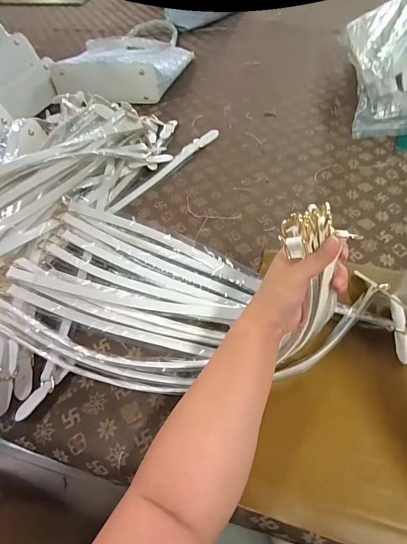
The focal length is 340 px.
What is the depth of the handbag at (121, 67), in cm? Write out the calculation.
Edges: (57, 94), (191, 52)
True size ≈ 36.1 cm
Size in the image = √((191 − 57)² + (94 − 52)²) = 140 px
Depth = focal length × true size ÷ size in the image = 340 × 36.1 ÷ 140 = 87.7 cm
